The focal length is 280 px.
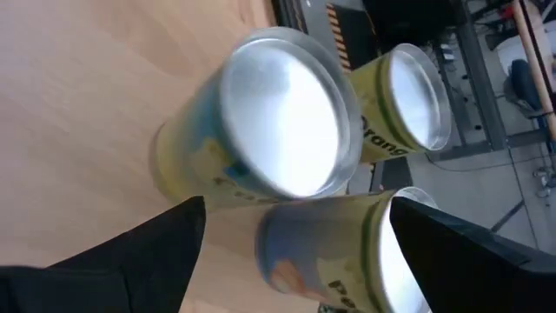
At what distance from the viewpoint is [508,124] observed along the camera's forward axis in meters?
2.283

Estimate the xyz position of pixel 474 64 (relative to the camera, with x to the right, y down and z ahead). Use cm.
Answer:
(156.3, -73.2, 218.7)

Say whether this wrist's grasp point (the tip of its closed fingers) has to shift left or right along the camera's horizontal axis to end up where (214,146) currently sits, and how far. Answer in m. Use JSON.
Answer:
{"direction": "left", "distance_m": 0.035}

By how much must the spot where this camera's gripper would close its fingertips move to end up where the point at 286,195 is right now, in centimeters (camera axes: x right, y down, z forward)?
(-0.7, -0.4, 0.1)

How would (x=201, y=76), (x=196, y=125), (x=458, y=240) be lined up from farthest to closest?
(x=201, y=76)
(x=196, y=125)
(x=458, y=240)

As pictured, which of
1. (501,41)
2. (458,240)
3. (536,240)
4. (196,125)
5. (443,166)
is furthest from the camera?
(536,240)

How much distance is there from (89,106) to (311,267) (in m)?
0.155

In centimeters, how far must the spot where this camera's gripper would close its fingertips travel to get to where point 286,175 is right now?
1.4

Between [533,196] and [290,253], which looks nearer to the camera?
[290,253]

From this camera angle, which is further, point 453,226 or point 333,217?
point 333,217

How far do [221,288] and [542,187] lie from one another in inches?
202.63

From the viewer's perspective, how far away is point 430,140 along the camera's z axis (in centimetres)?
17.7

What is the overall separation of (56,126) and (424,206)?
7.01 inches

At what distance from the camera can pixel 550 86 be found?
6.166 feet

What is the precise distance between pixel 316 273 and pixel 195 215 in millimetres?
90

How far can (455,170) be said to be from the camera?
262.1cm

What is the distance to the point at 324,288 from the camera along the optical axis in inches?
6.01

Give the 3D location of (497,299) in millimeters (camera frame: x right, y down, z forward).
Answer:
(50, 32, 63)

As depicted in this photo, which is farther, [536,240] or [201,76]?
[536,240]

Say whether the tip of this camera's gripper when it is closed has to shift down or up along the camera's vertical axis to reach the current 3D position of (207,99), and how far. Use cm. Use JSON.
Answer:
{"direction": "up", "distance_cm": 4.2}

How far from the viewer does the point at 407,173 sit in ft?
7.175

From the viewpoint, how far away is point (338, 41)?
199.0 cm

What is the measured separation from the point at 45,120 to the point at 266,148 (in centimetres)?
12.4

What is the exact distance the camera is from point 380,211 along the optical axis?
0.135m

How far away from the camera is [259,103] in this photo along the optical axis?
0.110 metres

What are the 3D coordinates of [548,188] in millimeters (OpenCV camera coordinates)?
(3661, 405, 3742)

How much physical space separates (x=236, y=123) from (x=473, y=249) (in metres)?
0.080
